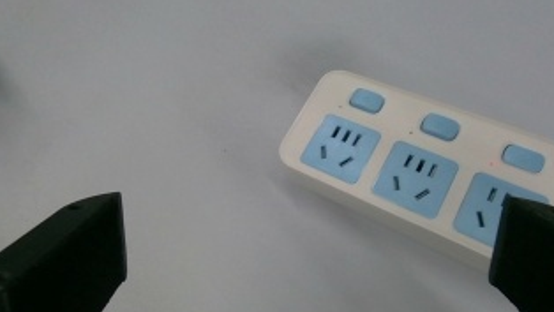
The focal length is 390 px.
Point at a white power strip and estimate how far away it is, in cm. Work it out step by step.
Pixel: (410, 159)
Endpoints: (437, 247), (481, 117)
Size in the image = sqrt((481 - 437)^2 + (247 - 117)^2) = 137 px
True size ≈ 7.2 cm
Distance = focal length * true size / size in the image = 390 * 7.2 / 137 = 20.5 cm
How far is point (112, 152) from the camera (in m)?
0.279
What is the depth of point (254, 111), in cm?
26.5
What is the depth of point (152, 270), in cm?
23.6
